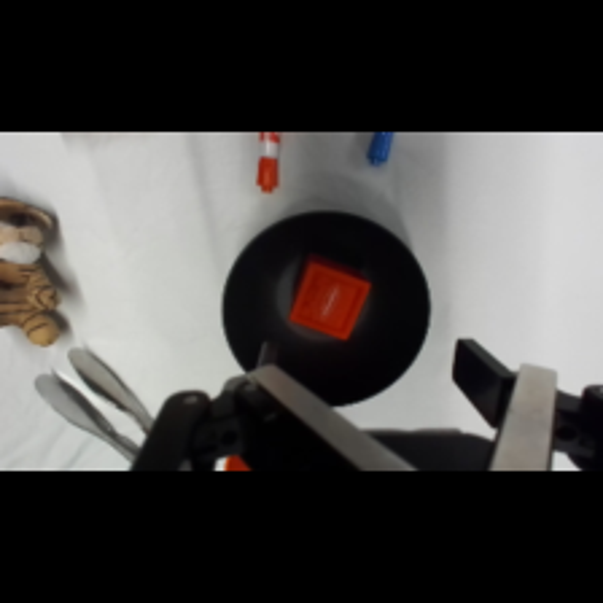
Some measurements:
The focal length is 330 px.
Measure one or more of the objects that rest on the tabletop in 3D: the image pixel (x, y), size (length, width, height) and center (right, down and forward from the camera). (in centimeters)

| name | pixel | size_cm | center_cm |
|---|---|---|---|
| orange plastic object | [267, 168] | [2.9, 1.7, 1.6] | [-2.8, -11.5, 29.7] |
| silver butter knife | [87, 367] | [11.7, 1.9, 2.8] | [-20.4, 9.9, 35.6] |
| silver butter knife | [55, 391] | [13.7, 1.8, 2.8] | [-23.7, 13.3, 36.6] |

